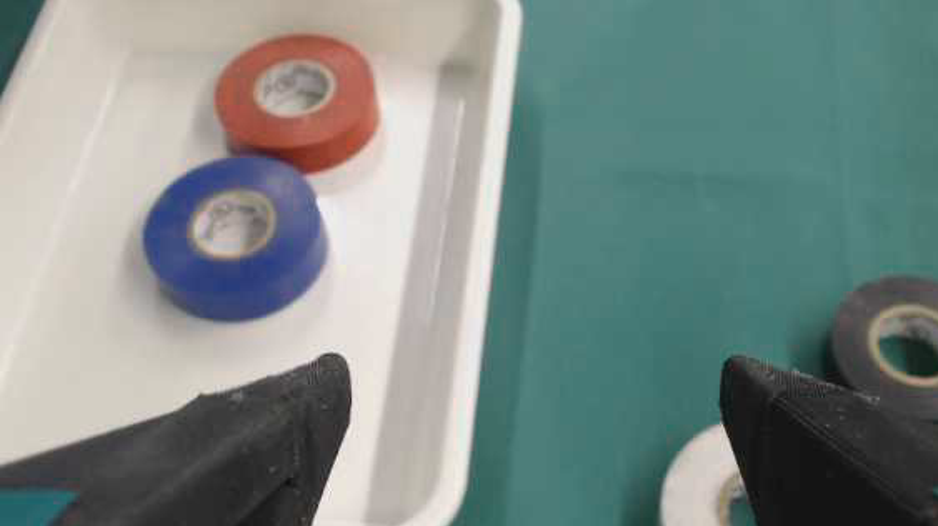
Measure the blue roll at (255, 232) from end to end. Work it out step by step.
Real size: about 7.3 cm
Edge pixels: (152, 267), (318, 211)
Size in the image = sqrt((318 - 152)^2 + (267 - 211)^2) = 175 px
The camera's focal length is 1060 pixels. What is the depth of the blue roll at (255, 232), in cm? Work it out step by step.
Depth = focal length * real size / size in the image = 1060 * 7.3 / 175 = 44.2 cm
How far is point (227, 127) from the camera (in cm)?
48.5
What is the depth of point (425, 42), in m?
0.525
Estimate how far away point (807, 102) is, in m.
0.516
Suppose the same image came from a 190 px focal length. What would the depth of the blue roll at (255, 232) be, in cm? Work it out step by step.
Depth = focal length * real size / size in the image = 190 * 7.3 / 175 = 7.9 cm
